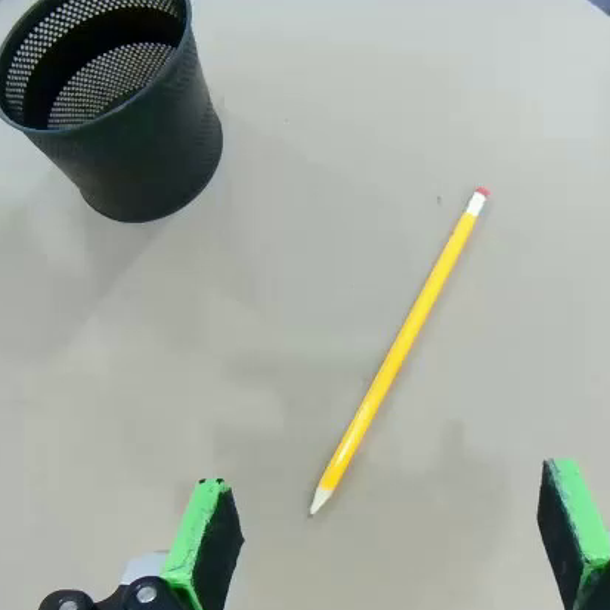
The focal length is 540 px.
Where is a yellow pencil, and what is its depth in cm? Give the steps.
Pixel: (401, 349)
Edges: (312, 514), (485, 190)
Span in the image = sqrt((485 - 312)**2 + (514 - 190)**2) = 367 px
Actual span ~ 18.4 cm
Distance = focal length * actual span / span in the image = 540 * 18.4 / 367 = 27.1 cm
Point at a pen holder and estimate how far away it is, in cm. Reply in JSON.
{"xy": [142, 157], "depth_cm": 18.7}
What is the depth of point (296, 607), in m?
0.238
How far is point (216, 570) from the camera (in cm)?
11.0
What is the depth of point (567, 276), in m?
0.271
